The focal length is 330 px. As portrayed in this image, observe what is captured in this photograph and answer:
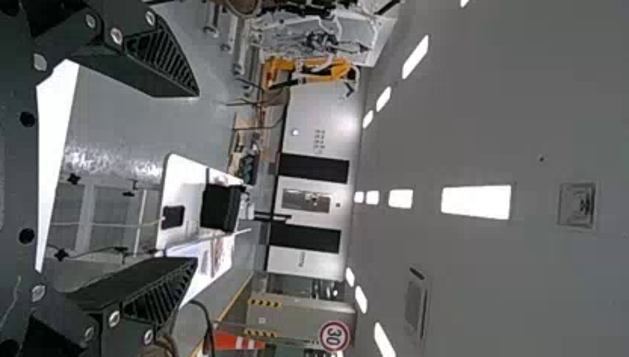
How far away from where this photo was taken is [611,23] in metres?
1.792

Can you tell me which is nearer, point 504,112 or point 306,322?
point 504,112

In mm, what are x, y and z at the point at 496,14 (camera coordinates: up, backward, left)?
(1518, -2991, -1680)

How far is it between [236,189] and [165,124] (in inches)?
54.17

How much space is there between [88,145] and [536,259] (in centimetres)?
277.1

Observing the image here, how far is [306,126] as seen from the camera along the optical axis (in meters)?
8.021

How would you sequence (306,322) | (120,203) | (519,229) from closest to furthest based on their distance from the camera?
(120,203) < (519,229) < (306,322)

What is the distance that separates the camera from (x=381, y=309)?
5450 millimetres

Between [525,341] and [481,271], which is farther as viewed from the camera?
[481,271]

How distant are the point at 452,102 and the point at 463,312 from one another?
2.242 metres

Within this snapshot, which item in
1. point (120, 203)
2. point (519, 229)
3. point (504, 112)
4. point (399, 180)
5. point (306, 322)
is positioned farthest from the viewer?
point (306, 322)

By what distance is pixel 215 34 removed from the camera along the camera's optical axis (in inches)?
124.12

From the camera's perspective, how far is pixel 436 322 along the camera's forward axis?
3487mm

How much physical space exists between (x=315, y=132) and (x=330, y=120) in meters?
0.480

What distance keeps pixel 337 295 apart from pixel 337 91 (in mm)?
5345

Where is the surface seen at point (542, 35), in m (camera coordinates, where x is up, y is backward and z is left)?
(1.038, -2.349, -1.648)

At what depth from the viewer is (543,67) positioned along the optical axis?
7.496 feet

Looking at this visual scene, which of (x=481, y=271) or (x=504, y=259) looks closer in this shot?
(x=504, y=259)

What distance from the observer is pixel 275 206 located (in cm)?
813.7

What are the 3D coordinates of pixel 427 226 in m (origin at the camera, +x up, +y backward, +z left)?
(-0.586, -4.025, -1.383)

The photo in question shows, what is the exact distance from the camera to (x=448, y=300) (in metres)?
3.271

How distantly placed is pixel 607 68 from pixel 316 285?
7.922 m

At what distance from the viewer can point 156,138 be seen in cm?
240.9
